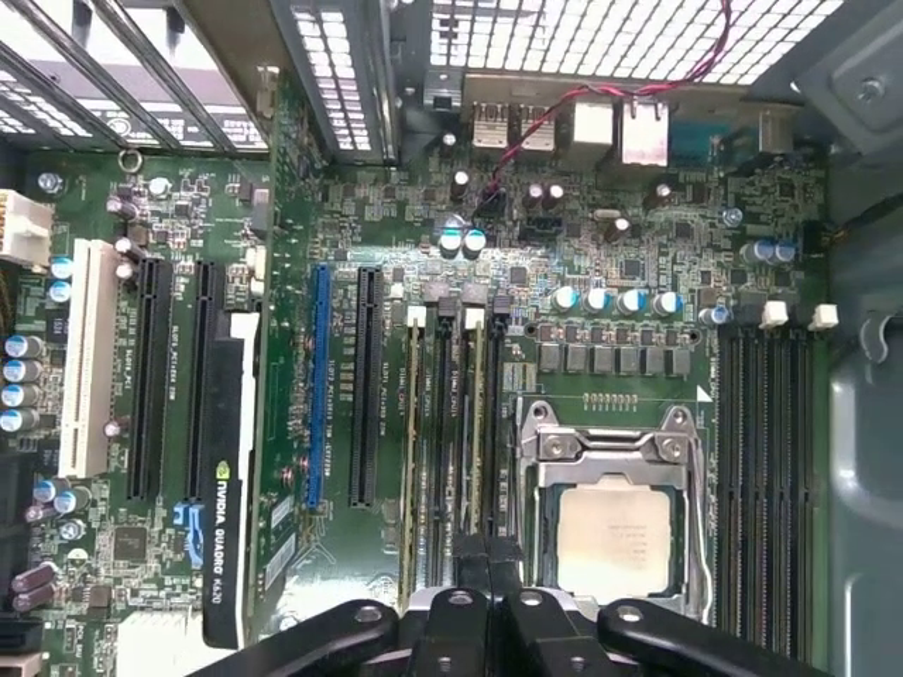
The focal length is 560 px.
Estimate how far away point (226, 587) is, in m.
0.144
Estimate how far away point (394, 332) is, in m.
0.219
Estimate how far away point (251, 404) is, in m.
0.146
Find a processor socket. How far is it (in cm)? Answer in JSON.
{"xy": [610, 497], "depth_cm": 21.3}
